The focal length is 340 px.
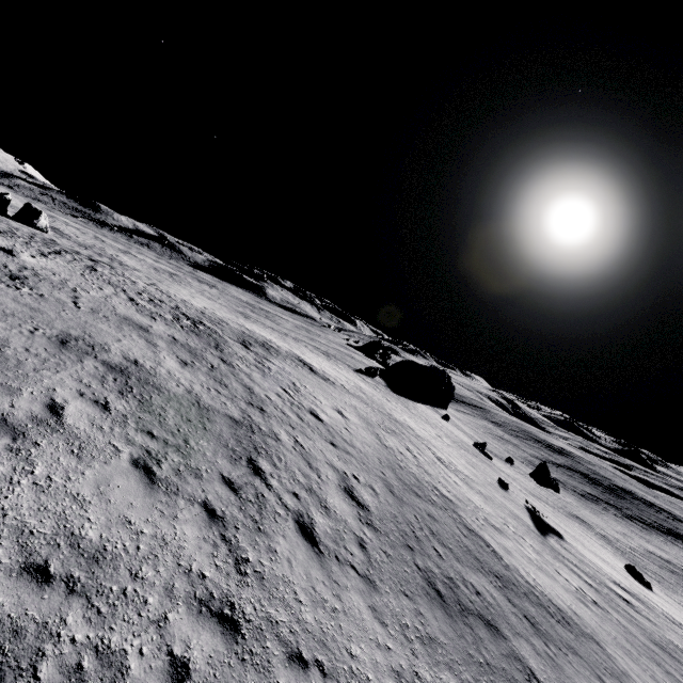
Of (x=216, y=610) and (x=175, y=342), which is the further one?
(x=175, y=342)

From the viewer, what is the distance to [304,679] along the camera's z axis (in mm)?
5465

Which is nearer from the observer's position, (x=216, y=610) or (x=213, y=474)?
(x=216, y=610)

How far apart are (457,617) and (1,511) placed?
10.2 m

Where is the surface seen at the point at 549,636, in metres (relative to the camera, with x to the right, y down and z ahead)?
(6.40, 9.09, 10.52)

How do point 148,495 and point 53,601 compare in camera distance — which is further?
point 148,495

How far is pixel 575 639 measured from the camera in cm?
1126

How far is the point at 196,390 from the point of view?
1210 centimetres

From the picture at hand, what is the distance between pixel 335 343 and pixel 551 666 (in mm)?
71177

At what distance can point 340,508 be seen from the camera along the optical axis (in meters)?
10.4

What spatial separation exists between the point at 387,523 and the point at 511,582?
542 centimetres

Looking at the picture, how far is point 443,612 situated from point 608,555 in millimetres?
35219

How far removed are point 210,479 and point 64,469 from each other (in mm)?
2981

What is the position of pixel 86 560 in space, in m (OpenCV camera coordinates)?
(-3.82, 3.29, 5.12)

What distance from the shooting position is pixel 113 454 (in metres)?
7.31

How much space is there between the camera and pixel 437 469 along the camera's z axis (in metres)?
20.4

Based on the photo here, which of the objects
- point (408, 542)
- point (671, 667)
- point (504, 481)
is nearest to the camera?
point (408, 542)

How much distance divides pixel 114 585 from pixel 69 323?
33.1 ft

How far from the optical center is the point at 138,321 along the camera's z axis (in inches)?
634

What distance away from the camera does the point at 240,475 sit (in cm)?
906

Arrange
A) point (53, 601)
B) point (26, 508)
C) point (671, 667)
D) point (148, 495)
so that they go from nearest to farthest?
point (53, 601) < point (26, 508) < point (148, 495) < point (671, 667)

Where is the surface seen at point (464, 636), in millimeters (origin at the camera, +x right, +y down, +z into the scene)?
(3096, 7412, 8578)

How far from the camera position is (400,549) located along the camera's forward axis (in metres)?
10.4
